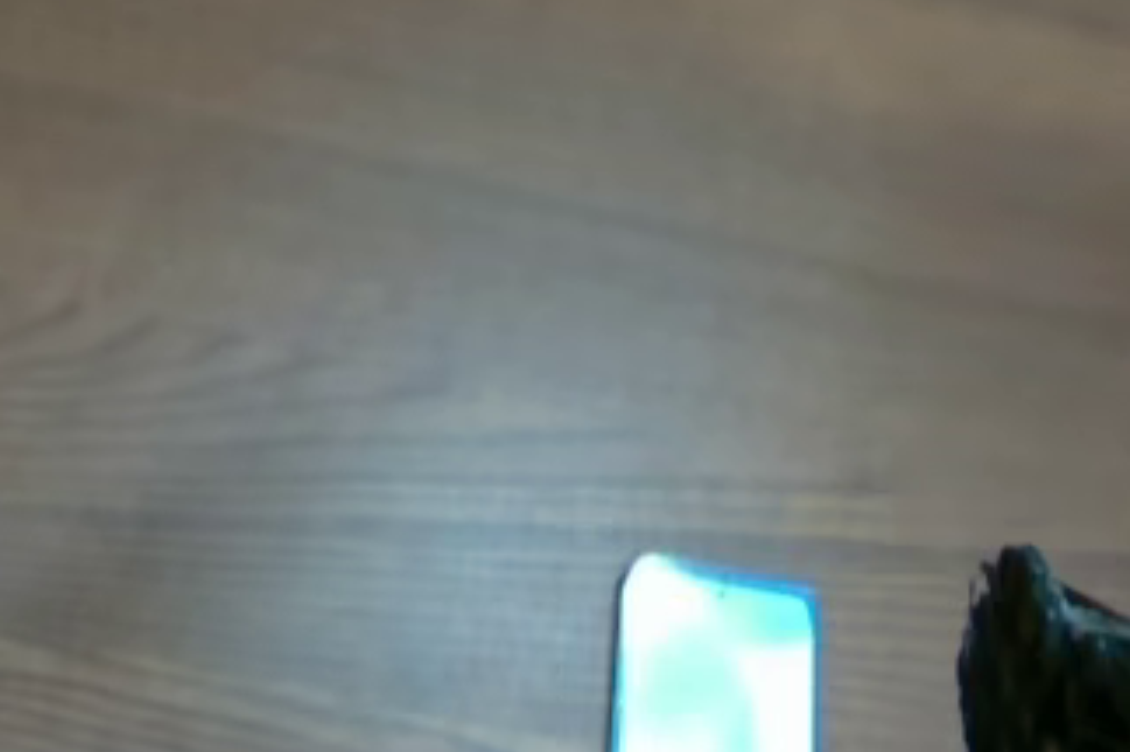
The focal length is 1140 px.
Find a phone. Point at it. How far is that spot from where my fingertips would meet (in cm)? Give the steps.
Where the fingertips would meet: at (435, 628), depth ≈ 9.5 cm
Phone: at (711, 743), depth ≈ 40.5 cm
Ahead = object depth − fingertip depth = 40.5 − 9.5 = 31.0 cm
Right of the fingertips ≈ 9.6 cm
Down from the fingertips ≈ 15.2 cm
Distance = √(ahead² + right² + down²) = √(31.0² + 9.6² + 15.2²) = 35.8 cm
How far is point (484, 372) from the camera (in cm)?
45.2
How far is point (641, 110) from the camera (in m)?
0.507
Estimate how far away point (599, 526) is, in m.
0.436
